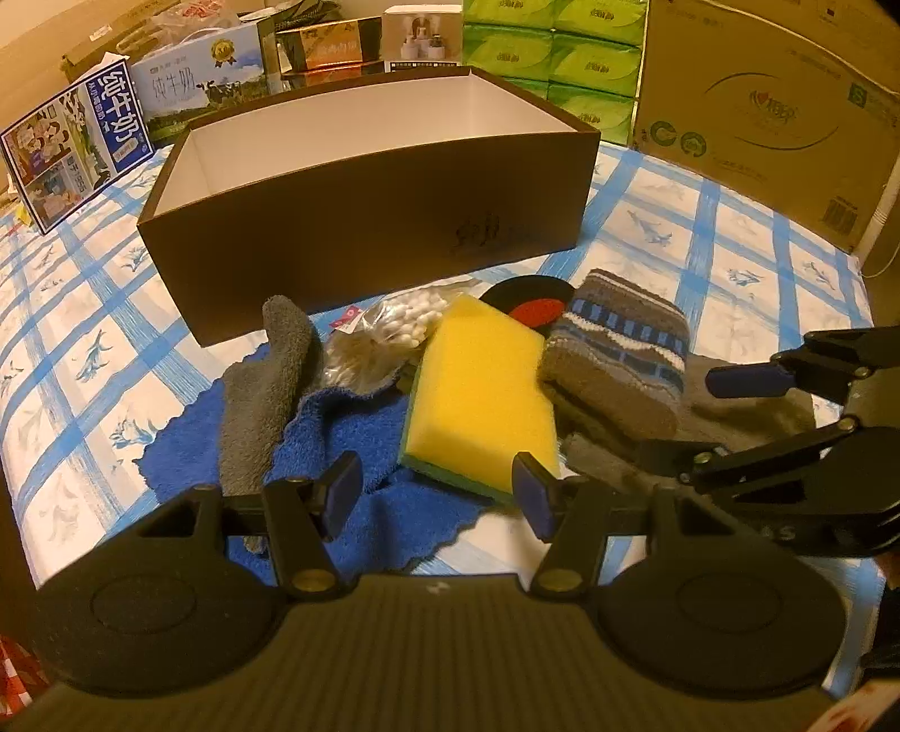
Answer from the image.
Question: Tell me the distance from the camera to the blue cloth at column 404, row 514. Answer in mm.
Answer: ~196 millimeters.

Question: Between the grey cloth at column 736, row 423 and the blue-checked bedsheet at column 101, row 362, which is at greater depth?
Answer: The blue-checked bedsheet.

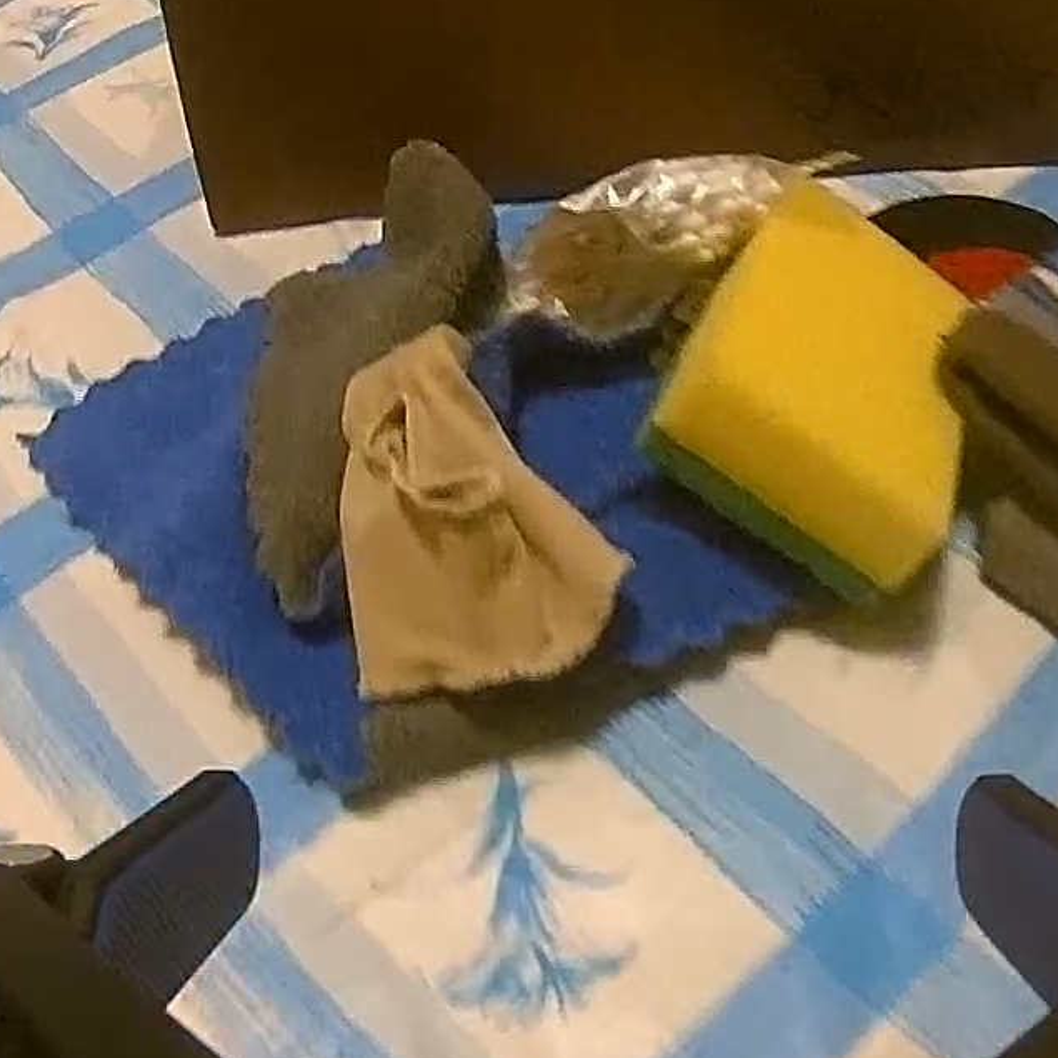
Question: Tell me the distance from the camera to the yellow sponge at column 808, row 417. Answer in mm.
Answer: ~277 millimeters.

